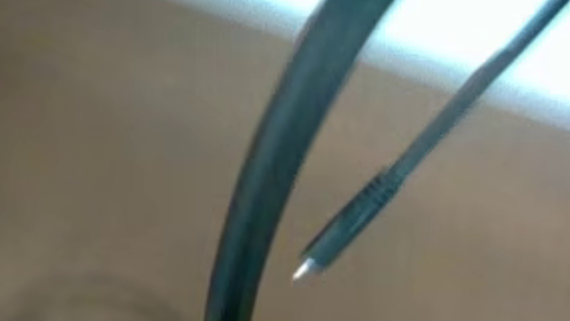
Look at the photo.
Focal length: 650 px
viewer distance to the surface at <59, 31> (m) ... 0.596
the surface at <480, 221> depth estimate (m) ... 0.522
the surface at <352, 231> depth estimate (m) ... 0.514
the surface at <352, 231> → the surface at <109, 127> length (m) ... 0.223
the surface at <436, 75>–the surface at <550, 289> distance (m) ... 0.202
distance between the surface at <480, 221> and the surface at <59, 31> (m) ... 0.406
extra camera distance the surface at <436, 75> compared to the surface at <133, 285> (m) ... 0.097
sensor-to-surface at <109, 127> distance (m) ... 0.551
